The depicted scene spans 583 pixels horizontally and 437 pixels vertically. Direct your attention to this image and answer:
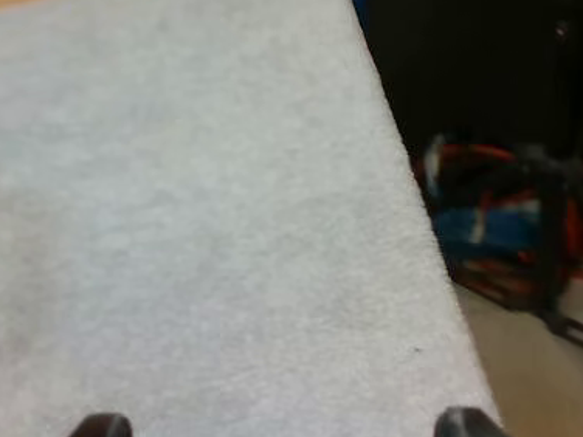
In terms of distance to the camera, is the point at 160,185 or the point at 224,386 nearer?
the point at 224,386

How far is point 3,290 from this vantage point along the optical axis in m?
0.583

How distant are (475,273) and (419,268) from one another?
1.012m

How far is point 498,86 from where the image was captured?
55.85 inches

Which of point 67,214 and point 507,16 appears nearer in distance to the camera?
point 67,214

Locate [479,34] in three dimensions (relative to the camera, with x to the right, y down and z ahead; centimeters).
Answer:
(26.2, -25.7, 134.2)

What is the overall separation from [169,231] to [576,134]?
696mm

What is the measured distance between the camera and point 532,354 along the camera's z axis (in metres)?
1.468

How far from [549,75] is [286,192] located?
0.907 m

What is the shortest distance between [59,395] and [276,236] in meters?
0.163

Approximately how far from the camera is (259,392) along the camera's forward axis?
0.515m

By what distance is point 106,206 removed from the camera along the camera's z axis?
0.623 metres

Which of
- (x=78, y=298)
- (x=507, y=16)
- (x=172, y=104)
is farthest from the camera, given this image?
(x=507, y=16)

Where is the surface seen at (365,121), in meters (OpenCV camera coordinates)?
(0.050, -0.067, 0.652)

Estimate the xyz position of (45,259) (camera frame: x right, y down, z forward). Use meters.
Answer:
(-0.157, 0.026, 0.598)

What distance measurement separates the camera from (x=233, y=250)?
586mm

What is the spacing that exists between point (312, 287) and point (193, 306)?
72 mm

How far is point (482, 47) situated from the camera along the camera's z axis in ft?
4.460

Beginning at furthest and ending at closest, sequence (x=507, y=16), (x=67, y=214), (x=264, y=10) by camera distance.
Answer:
(x=507, y=16), (x=264, y=10), (x=67, y=214)

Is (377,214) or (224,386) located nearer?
(224,386)

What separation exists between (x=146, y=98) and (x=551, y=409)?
93.1cm

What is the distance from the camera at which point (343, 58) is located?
70.1 cm

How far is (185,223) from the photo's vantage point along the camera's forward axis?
23.86 inches
